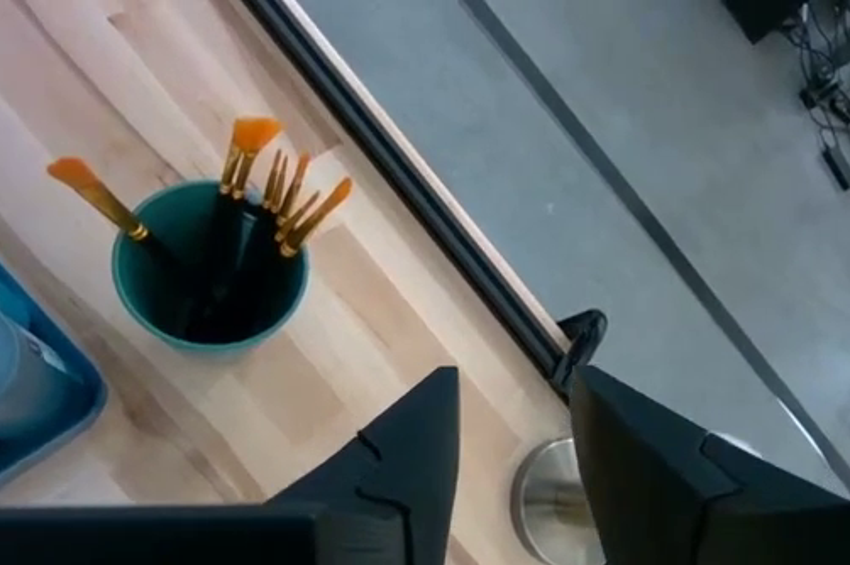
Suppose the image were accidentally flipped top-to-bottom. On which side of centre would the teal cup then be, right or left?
Left

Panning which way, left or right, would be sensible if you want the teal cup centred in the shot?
Left

